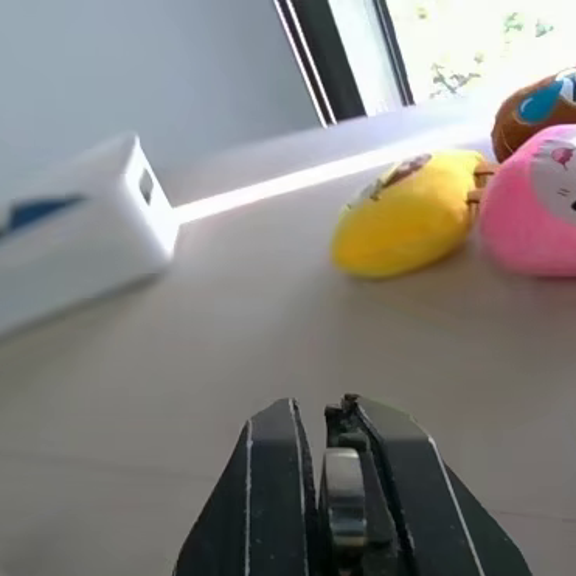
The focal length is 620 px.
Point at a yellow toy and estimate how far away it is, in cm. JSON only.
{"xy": [407, 221], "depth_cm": 35.9}
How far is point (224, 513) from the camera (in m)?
0.067
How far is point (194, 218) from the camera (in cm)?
59.3
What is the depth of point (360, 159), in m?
0.524
